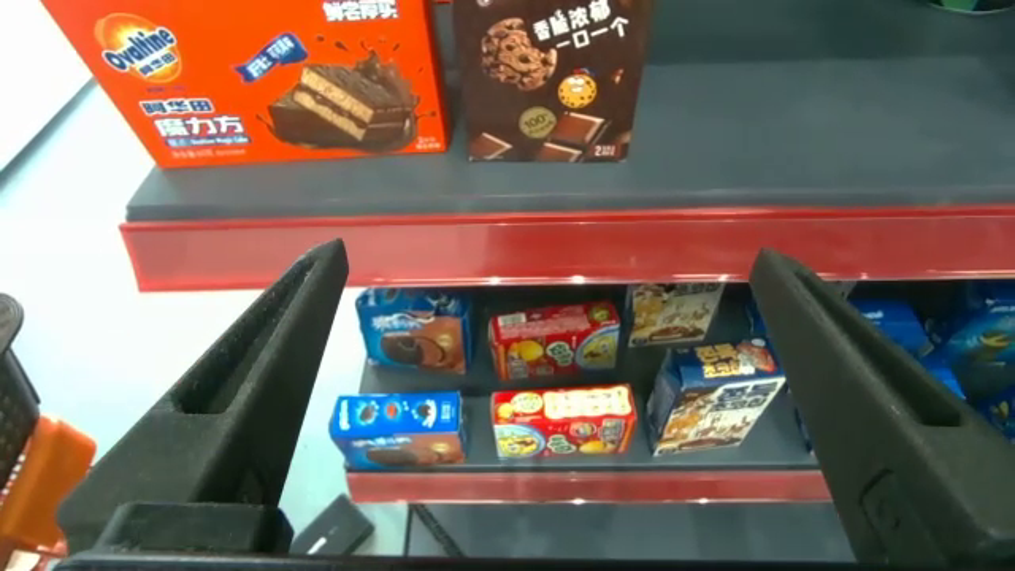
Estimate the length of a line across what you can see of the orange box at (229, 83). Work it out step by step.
True size ≈ 16.6 cm
Edge pixels: (100, 83), (441, 83)
Apparent size = 441 − 100 = 341 px
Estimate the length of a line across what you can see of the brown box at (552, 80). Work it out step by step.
True size ≈ 8.2 cm
Edge pixels: (462, 80), (639, 80)
Apparent size = 639 − 462 = 177 px
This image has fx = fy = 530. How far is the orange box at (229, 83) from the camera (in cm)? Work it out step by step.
Depth = focal length × true size ÷ apparent size = 530 × 16.6 ÷ 341 = 25.8 cm
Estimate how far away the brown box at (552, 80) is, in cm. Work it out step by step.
Depth = focal length × true size ÷ apparent size = 530 × 8.2 ÷ 177 = 24.6 cm
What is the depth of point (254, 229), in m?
0.27
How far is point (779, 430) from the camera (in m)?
0.58
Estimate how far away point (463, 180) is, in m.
0.27
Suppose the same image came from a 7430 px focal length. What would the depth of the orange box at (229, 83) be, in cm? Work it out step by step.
Depth = focal length × true size ÷ apparent size = 7430 × 16.6 ÷ 341 = 361.7 cm
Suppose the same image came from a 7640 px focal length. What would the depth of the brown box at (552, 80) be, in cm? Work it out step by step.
Depth = focal length × true size ÷ apparent size = 7640 × 8.2 ÷ 177 = 353.9 cm
